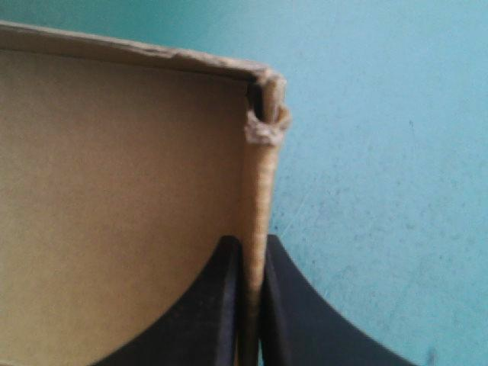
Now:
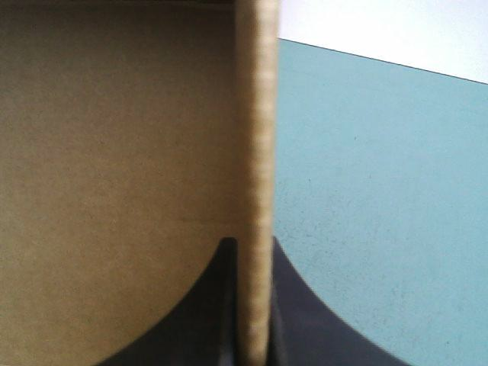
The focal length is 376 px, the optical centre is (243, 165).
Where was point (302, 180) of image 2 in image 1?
[415, 107]
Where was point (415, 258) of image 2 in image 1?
out of view
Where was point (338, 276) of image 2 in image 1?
[477, 292]
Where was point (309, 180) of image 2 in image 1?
[428, 107]
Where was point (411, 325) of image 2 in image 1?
out of view
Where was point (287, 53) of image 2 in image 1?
out of view
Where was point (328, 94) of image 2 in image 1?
out of view
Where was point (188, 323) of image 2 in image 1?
on the gripper
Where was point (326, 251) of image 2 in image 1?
[458, 245]
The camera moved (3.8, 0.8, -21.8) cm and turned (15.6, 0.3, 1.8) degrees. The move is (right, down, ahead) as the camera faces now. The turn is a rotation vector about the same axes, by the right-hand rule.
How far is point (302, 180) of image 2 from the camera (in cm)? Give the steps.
Same point in image 1: (415, 107)
Lens distortion: small
Without the rotation = (415, 107) rotated by (-15.6, -0.3, -1.8) degrees = (411, 205)
Shift in x = 411 - 302 = 109 px
Pixels from centre = 411 - 243 = 168 px
Depth = (focal length * move right - pixels from centre * move ahead) / shift = (376 * 3.8 - 168 * (-21.8)) / 109 = (1428.8 - (-3662.4)) / 109 = 5091.2 / 109 = 46.7 cm
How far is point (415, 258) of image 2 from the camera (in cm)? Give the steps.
Same point in image 1: out of view, so can't triangulate
Depth ~ 43.2 cm
